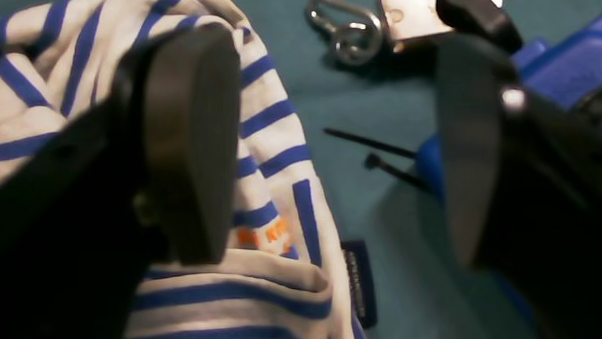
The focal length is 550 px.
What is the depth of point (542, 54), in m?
0.178
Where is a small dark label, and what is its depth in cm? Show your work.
Location: (352, 247)
Edges: (353, 240), (368, 327)
Size in the image = sqrt((368 - 353)^2 + (327 - 240)^2) = 88 px
Actual size ≈ 3.2 cm
Distance from the camera = focal length * actual size / size in the image = 550 * 3.2 / 88 = 20.0 cm
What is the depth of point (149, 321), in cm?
17.8
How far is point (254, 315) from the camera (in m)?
0.175
